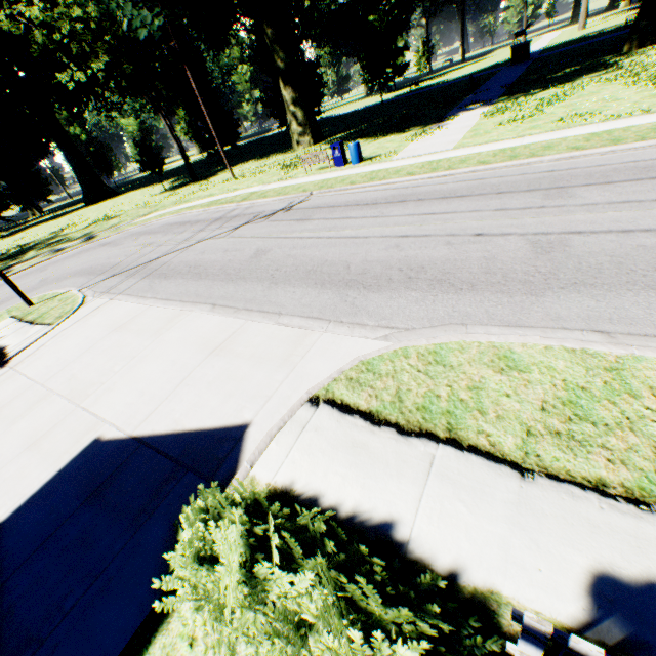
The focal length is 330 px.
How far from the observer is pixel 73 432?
6.09 meters

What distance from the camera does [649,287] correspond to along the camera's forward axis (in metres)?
4.96

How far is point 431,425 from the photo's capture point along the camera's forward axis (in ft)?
13.2

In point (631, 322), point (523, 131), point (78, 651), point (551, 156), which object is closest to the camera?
point (78, 651)

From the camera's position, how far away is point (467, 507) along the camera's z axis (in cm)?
321

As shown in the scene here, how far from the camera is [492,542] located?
294cm

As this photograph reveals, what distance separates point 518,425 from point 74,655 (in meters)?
5.14

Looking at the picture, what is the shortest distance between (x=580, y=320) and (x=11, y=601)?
8203 millimetres

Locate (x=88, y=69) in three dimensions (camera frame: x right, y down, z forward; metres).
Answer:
(-20.77, -22.46, 28.47)

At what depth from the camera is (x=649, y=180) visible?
24.7ft

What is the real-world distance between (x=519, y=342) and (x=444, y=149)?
45.5ft

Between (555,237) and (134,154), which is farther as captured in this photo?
(134,154)

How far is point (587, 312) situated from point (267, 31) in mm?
32830

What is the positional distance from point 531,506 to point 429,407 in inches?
57.3

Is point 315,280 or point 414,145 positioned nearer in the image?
point 315,280

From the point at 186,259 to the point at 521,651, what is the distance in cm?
1345

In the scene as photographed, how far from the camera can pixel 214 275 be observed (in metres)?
10.5

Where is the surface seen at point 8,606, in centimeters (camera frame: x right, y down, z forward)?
(-371, 323, 381)

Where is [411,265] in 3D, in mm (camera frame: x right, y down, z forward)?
(1894, -1406, 7438)

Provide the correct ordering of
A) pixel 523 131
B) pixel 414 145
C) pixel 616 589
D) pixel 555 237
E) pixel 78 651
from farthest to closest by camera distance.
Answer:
pixel 414 145, pixel 523 131, pixel 555 237, pixel 78 651, pixel 616 589

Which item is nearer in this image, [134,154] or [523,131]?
[523,131]

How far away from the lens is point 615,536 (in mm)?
2738

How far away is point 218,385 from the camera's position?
5863mm
